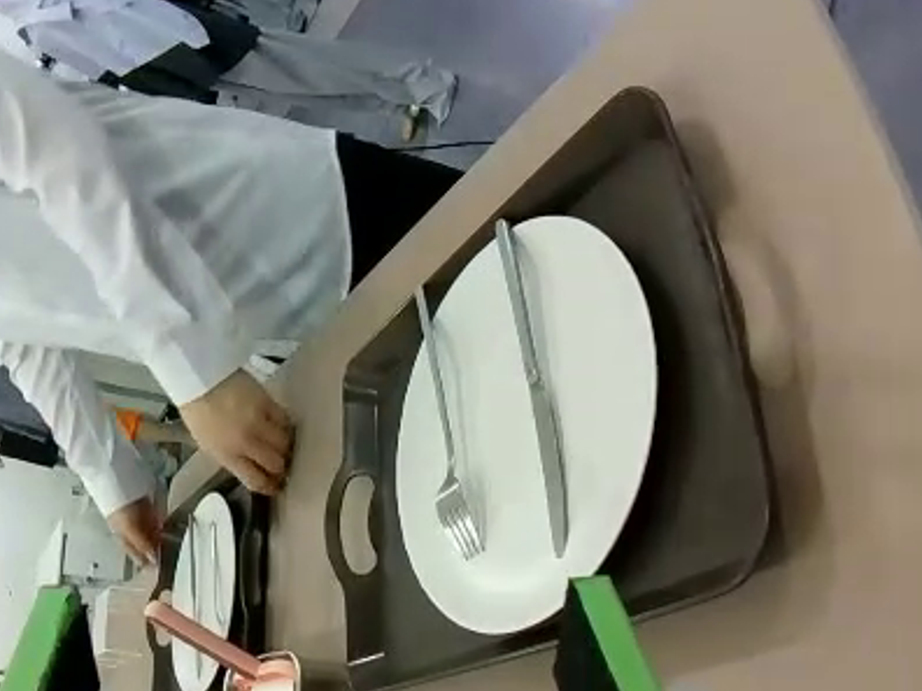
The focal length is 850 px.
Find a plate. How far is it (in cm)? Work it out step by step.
Pixel: (590, 317)
Opposite edges: (491, 634), (561, 216)
Apparent span = √((561 − 491)² + (634 − 216)²) = 424 px
Physical span ≈ 25.5 cm
Depth = focal length × physical span / apparent span = 850 × 25.5 / 424 = 51.1 cm
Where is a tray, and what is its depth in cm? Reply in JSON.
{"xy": [694, 533], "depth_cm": 37.9}
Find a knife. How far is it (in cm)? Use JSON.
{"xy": [543, 417], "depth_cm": 48.4}
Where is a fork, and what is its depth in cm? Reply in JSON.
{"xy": [450, 503], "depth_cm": 54.6}
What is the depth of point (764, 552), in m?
0.344
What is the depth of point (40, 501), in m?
5.301
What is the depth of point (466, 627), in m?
0.503
